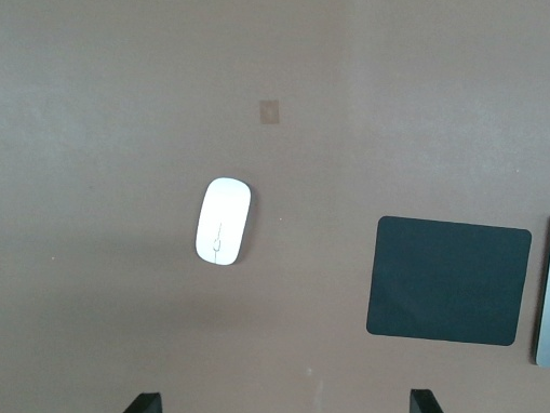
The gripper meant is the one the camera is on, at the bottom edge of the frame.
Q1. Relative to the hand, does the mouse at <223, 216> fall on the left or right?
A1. left

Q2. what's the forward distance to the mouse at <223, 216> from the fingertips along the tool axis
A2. 37.6cm

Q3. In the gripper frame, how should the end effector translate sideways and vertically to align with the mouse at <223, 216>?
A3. 10.7cm to the left, 6.0cm up

